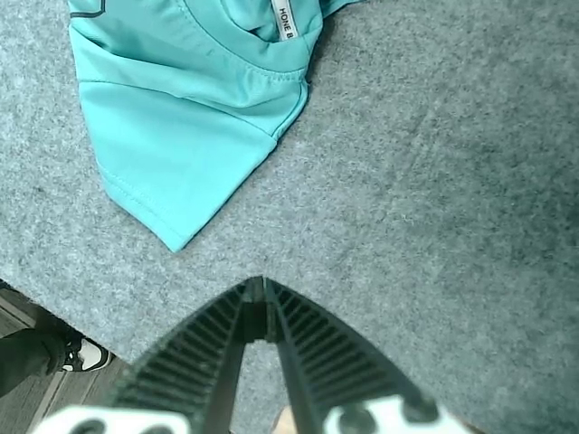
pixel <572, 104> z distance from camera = 23.1 centimeters.
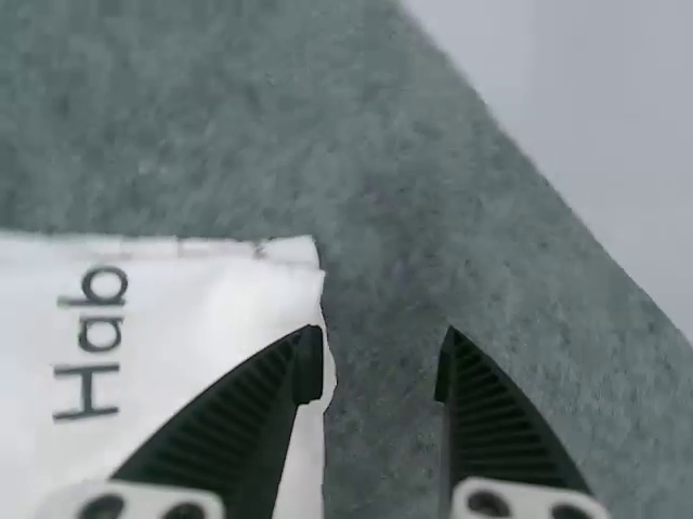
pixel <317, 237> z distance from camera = 21.6 centimeters.
